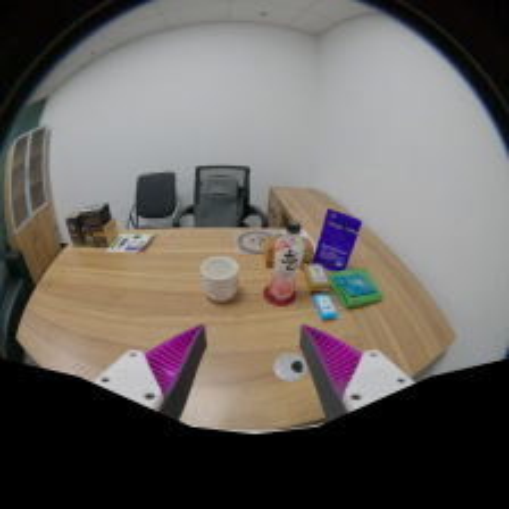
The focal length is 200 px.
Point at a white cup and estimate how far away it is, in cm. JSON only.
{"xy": [221, 282], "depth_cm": 44.5}
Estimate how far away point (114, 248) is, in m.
0.648
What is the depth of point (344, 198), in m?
1.268
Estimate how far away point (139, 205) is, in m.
1.478
